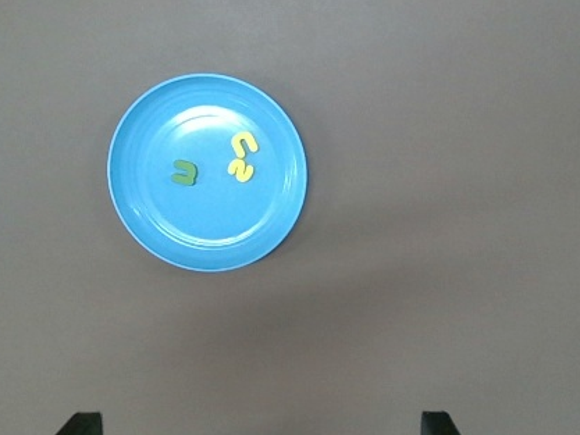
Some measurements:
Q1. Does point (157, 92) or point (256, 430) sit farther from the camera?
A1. point (256, 430)

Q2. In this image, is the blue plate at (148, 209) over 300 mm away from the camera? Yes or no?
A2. yes

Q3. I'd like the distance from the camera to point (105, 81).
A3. 541 mm

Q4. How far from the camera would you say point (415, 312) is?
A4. 589 mm

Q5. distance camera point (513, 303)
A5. 588 mm

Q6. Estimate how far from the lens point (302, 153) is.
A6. 531 mm

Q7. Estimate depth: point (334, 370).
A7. 601 mm

